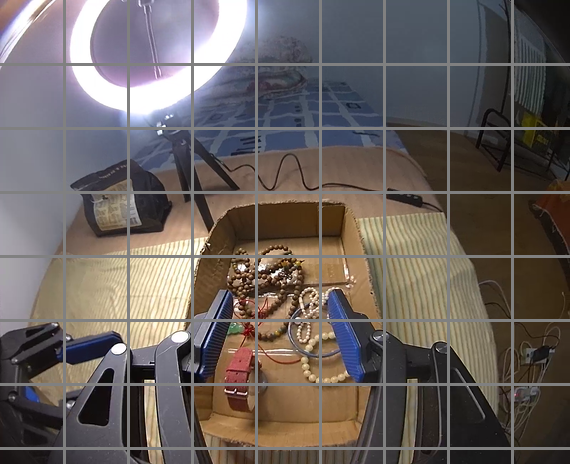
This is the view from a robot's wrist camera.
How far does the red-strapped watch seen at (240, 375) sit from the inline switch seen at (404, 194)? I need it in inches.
14.3
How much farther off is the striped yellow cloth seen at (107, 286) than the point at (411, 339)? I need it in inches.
4.0
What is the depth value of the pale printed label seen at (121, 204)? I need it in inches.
13.9
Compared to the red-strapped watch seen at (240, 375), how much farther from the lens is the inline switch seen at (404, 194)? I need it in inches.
7.2
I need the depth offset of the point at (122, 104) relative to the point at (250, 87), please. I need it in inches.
-25.4
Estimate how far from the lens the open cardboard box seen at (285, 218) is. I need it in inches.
11.4
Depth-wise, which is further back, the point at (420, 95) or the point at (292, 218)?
point at (420, 95)
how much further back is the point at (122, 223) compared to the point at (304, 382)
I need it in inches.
7.1
